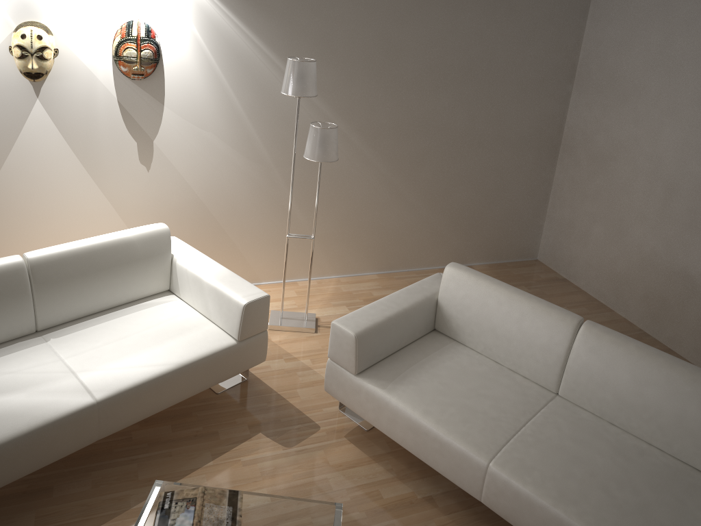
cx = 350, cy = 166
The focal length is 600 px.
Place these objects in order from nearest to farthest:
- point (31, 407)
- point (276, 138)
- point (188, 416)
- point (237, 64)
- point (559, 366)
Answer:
1. point (31, 407)
2. point (559, 366)
3. point (188, 416)
4. point (237, 64)
5. point (276, 138)

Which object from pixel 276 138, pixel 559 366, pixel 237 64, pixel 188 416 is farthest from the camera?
pixel 276 138

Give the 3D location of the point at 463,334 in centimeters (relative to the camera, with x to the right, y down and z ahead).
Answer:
(57, 85, 304)

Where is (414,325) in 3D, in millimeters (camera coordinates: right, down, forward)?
(323, 799, 3021)

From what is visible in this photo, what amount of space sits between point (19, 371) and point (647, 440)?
262 cm

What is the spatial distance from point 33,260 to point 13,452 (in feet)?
2.85

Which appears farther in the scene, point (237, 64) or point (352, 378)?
point (237, 64)

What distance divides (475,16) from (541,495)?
10.1 ft

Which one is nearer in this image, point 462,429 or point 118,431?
point 462,429

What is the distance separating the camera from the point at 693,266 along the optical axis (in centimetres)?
383

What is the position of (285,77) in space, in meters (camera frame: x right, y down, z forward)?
(-0.36, -0.50, 3.32)

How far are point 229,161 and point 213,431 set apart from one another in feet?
5.50

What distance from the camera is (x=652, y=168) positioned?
411 centimetres

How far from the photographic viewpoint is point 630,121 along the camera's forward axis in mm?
4274

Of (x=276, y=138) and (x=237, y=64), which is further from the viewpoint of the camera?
(x=276, y=138)

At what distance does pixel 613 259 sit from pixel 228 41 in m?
3.15

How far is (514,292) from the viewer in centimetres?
292

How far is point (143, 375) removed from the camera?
2.57 m

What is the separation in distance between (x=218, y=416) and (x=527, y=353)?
4.99 feet

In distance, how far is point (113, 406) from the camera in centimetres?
245

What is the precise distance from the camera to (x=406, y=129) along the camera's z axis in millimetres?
4321

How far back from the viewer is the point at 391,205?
447 centimetres

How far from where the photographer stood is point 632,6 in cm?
424
